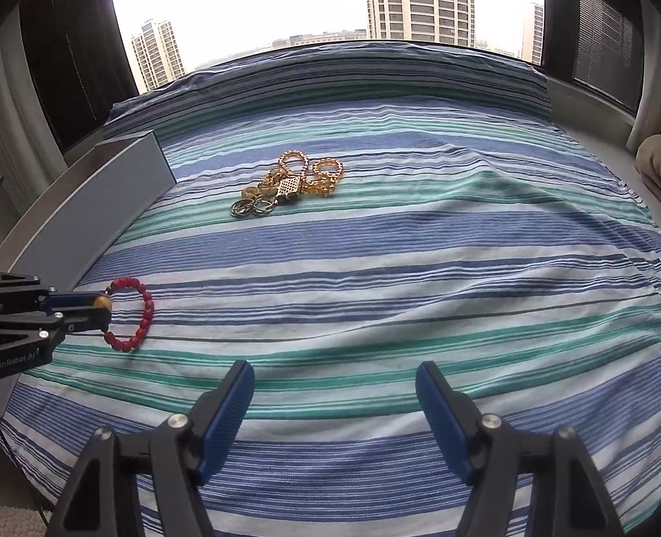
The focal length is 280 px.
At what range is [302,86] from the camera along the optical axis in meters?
0.536

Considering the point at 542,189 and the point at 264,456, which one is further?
the point at 542,189

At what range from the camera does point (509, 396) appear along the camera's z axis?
145 millimetres

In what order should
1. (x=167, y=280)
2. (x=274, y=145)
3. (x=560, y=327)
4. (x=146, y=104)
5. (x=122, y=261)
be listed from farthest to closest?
(x=146, y=104) > (x=274, y=145) > (x=122, y=261) > (x=167, y=280) > (x=560, y=327)

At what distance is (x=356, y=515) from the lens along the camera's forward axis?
0.369 ft

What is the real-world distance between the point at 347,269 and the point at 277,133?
345 millimetres

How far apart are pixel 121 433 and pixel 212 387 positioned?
0.099 m

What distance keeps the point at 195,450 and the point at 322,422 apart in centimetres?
10.7

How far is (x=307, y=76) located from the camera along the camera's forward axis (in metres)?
0.522

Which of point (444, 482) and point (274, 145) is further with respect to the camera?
point (274, 145)

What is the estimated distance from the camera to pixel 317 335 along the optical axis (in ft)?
0.641

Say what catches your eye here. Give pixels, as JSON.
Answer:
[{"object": "bracelet", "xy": [137, 314]}]

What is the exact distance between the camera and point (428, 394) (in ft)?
0.318

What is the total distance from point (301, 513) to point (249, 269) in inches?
7.81

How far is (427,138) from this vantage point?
0.381 m

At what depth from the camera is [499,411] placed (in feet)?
0.460

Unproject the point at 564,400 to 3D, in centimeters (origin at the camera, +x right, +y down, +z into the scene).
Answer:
(16.7, 9.1, 13.1)

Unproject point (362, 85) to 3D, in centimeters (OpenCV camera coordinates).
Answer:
(6.9, -41.0, 53.1)
